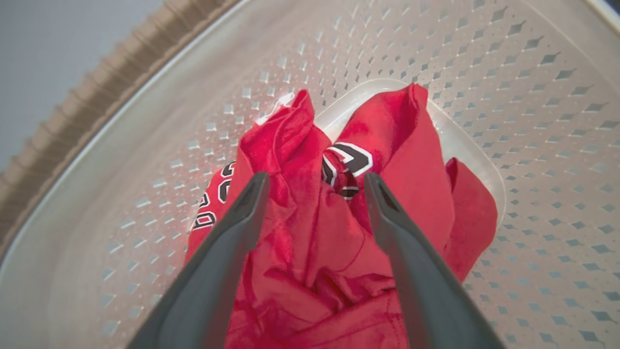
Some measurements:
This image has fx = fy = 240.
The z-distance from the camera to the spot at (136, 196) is 10.7 cm.
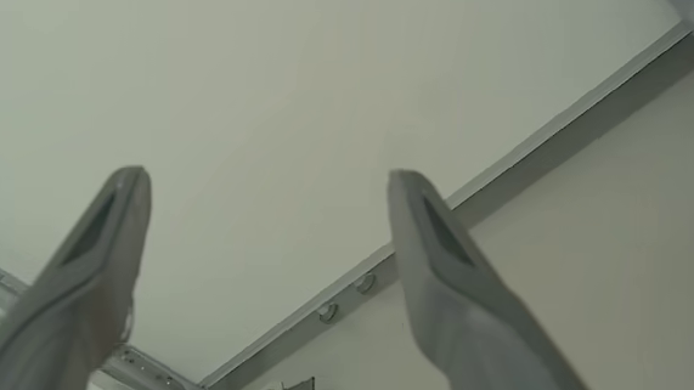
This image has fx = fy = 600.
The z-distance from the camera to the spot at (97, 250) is 8.5 cm.
